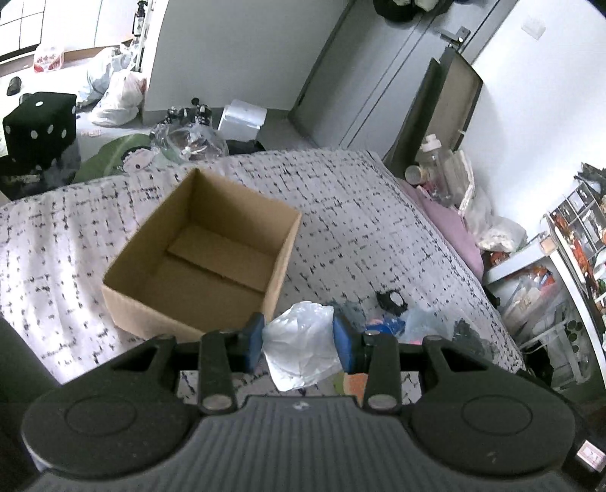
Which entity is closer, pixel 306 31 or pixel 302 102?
pixel 306 31

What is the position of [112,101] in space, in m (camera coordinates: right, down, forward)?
(-0.882, -0.709, 0.964)

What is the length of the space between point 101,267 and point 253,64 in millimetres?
1356

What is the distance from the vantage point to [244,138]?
1.267 meters

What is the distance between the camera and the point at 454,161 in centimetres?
74.8

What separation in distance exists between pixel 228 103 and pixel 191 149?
50.6 cm

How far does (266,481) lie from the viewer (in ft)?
0.121

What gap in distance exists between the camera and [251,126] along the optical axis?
1.246 m

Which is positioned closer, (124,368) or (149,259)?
(124,368)

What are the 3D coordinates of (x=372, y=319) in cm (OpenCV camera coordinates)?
(10.4, 9.6, 38.9)

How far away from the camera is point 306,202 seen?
51.9cm

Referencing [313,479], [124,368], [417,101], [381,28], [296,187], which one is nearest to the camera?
[313,479]

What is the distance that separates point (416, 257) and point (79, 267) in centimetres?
58.3

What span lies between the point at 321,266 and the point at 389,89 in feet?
3.697

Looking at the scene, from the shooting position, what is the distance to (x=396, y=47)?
3.324 feet

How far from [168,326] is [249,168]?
36.5cm

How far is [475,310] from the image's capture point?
0.522 metres

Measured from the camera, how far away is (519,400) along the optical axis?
0.048 metres

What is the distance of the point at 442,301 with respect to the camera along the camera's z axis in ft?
1.655

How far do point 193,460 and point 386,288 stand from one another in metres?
0.461

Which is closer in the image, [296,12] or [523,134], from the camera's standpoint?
[523,134]

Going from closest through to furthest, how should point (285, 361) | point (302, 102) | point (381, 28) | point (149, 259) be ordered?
point (285, 361) → point (149, 259) → point (381, 28) → point (302, 102)

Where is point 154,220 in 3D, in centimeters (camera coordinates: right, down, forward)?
(-15.6, -3.5, 27.3)
